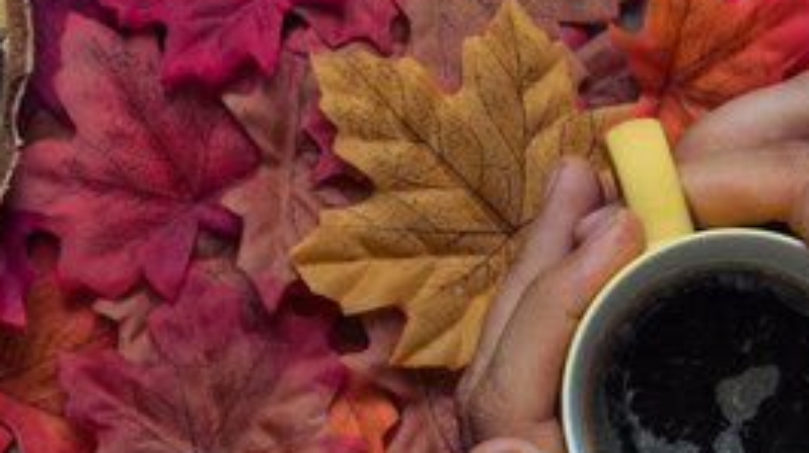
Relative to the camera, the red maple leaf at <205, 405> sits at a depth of 0.78 m.
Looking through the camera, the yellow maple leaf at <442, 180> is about 0.77 m away.
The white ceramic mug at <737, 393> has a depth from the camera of 0.70 m.
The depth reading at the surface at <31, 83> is 0.79 m.
